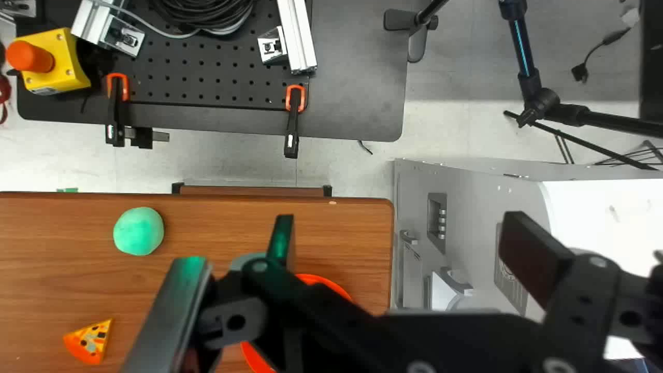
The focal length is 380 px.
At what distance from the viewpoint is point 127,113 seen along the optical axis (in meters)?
0.565

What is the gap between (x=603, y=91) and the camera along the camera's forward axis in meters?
1.507

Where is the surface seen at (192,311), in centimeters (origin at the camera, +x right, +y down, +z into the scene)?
(-3.5, 3.1, 9.5)

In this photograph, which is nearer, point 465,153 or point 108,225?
point 108,225

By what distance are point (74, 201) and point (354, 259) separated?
1.375ft

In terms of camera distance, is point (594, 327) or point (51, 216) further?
point (51, 216)

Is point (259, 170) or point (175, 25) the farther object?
point (259, 170)

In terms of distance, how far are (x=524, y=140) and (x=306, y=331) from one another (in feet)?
5.342

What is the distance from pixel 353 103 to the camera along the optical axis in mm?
583

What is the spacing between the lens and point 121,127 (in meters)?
0.566

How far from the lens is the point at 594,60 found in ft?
4.889

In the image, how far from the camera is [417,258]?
3.701 feet

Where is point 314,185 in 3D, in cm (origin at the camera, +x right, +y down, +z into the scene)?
(-6.9, -1.1, 147.5)

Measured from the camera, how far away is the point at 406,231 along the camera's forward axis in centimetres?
122.7

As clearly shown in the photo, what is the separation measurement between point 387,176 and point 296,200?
0.951 metres

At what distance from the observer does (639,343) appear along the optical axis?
4.54 inches

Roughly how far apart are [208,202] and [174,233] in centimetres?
6.8

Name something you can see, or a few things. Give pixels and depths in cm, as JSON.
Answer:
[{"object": "black pegboard bench", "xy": [207, 116], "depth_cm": 56.9}]
